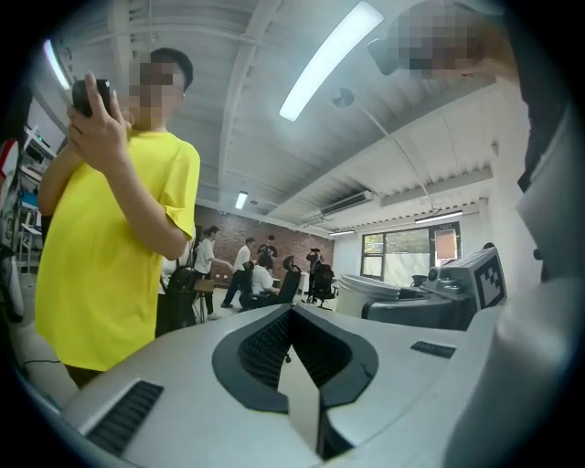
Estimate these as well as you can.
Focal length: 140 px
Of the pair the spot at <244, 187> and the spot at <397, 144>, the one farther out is the spot at <244, 187>.
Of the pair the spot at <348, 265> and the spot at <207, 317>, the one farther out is the spot at <348, 265>.
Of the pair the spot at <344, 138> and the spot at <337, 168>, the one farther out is the spot at <337, 168>.
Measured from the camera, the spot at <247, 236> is 4.53 meters away.
